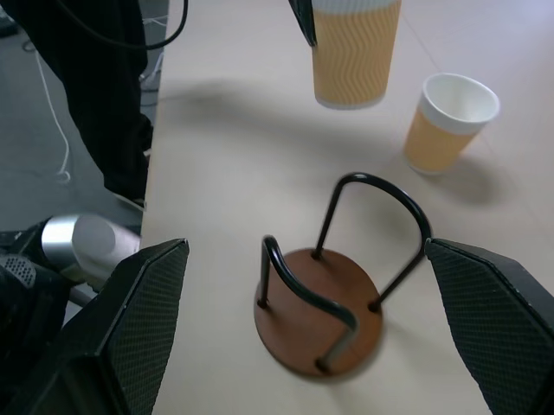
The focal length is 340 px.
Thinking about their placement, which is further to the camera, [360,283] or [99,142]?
[99,142]

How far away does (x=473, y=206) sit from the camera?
354mm

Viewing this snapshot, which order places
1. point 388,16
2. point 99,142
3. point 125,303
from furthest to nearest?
point 99,142
point 388,16
point 125,303

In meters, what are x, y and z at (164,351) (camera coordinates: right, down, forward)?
(-0.025, 0.034, 0.080)

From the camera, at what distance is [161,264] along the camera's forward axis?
81 millimetres

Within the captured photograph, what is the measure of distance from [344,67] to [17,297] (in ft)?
1.156

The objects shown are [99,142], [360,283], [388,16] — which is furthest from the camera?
[99,142]

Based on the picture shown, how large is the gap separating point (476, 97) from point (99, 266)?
0.481m

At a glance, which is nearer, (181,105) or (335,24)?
(335,24)

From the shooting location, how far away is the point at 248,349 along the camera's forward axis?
0.856 ft

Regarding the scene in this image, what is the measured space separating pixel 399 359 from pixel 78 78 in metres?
0.849

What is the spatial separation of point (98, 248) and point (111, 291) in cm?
42.5

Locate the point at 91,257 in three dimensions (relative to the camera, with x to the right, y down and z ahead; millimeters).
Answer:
(-231, 62, 434)

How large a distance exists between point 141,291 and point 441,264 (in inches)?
3.07

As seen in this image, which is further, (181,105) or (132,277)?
(181,105)

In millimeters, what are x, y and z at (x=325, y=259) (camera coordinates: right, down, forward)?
(46, 45, 300)

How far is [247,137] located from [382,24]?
8.29 inches

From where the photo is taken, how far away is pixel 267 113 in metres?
0.416

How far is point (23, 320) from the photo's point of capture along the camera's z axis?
32.1 centimetres

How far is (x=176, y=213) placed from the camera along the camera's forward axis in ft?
1.086

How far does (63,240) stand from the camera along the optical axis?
16.32 inches

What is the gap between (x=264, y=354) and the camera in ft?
0.851

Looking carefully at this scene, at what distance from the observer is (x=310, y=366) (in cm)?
25.2
